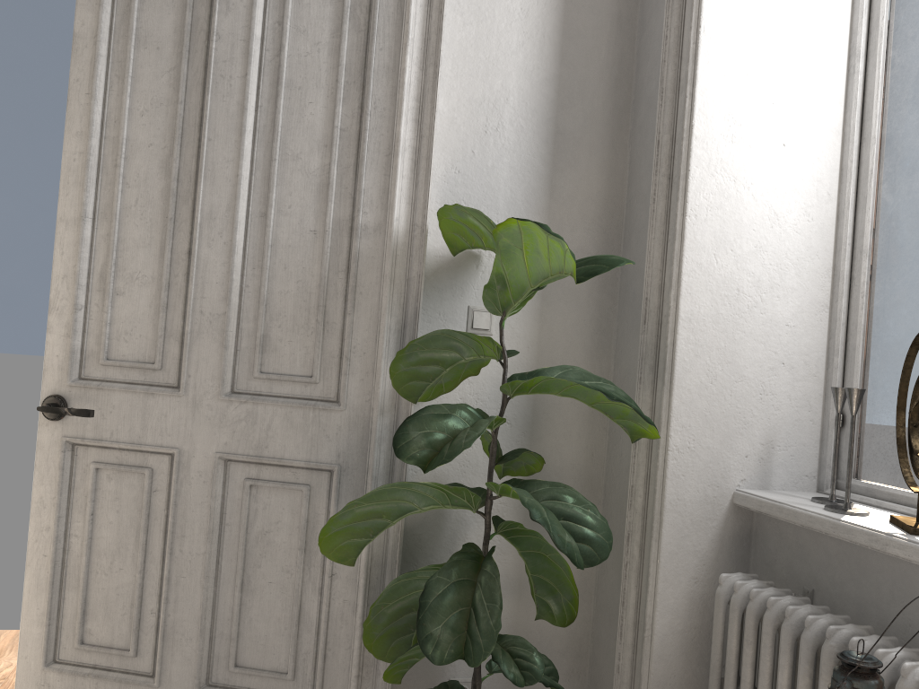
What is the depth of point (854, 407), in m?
1.802
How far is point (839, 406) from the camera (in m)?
1.930
